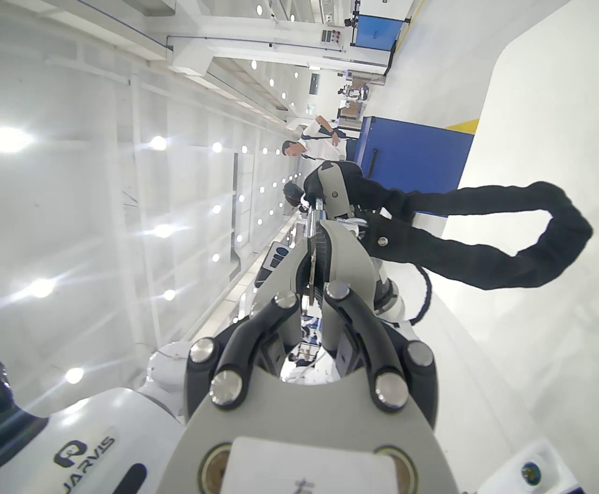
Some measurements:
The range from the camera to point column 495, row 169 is 0.43 m.
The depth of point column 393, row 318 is 0.24 m.
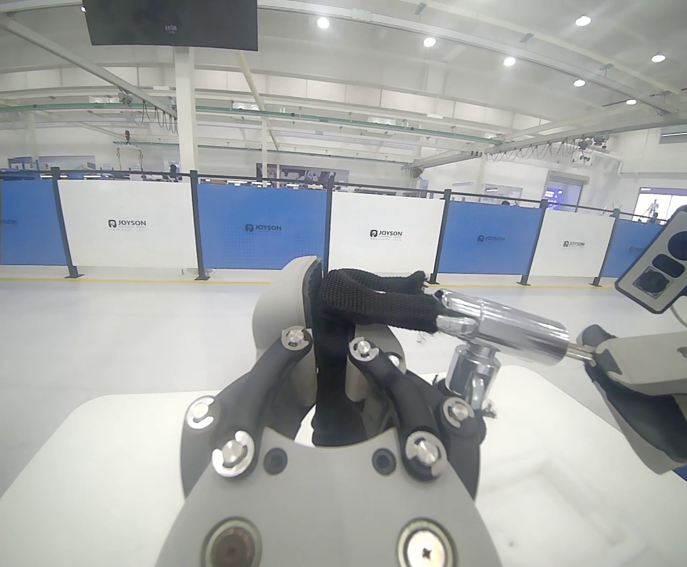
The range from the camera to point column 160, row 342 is 1.65 m.
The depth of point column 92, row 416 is 0.41 m.
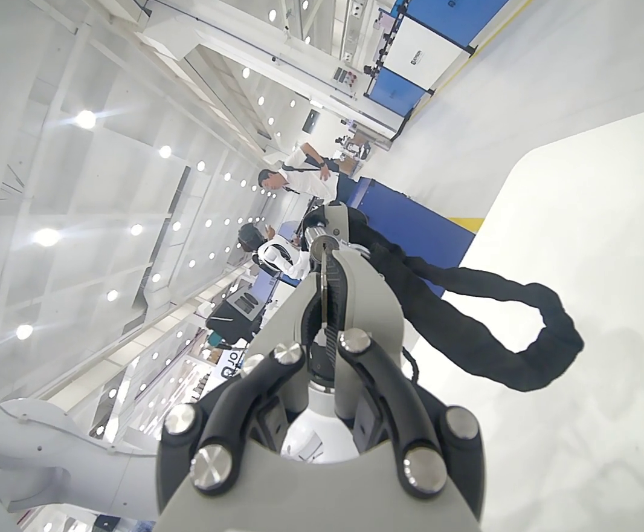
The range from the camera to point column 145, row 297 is 5.15 m.
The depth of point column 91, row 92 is 2.85 m.
